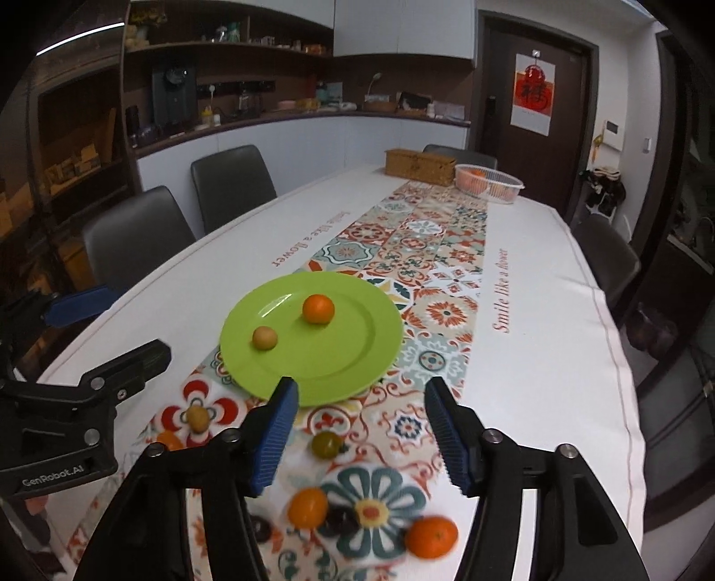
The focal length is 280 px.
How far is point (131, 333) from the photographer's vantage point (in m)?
0.318

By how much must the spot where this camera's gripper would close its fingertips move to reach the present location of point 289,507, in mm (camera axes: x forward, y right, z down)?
(35, -56, 115)

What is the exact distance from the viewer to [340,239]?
20.92 inches

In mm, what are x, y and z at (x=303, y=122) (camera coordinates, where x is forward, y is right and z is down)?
(1328, -342, -1085)

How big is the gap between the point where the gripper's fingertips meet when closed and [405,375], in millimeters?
173

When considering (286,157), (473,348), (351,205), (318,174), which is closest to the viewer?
(473,348)

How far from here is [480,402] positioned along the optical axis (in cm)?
26.4

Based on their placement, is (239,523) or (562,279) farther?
(562,279)

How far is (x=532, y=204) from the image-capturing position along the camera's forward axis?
0.853 metres

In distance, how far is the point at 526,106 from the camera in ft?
4.682

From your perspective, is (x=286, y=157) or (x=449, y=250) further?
(x=286, y=157)

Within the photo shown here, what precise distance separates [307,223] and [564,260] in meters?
0.618

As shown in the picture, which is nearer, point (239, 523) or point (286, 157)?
point (239, 523)

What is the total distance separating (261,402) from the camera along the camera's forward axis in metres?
0.259

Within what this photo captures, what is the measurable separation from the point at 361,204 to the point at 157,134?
33.48 inches

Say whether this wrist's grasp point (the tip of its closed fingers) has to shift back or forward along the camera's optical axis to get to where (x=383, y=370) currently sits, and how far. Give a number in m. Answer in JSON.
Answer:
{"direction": "forward", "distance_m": 0.141}

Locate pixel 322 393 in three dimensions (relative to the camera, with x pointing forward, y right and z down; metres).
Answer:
(0.252, -0.038, 0.082)

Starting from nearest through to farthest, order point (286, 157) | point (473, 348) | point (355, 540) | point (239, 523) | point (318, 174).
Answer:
1. point (239, 523)
2. point (355, 540)
3. point (473, 348)
4. point (286, 157)
5. point (318, 174)

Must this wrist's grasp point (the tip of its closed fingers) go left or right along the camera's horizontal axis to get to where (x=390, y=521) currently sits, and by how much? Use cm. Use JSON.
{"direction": "right", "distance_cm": 2.2}

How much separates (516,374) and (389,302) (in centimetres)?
18.6

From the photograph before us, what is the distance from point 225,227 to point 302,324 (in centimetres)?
41.5

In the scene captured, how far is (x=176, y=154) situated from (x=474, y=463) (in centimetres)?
119.2

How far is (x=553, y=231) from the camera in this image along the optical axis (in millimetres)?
666

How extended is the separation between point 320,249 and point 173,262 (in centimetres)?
31.4

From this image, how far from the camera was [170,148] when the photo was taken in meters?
0.718

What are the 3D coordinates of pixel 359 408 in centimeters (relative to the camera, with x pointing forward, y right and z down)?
(25.9, -0.3, 9.9)

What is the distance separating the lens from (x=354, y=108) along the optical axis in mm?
1754
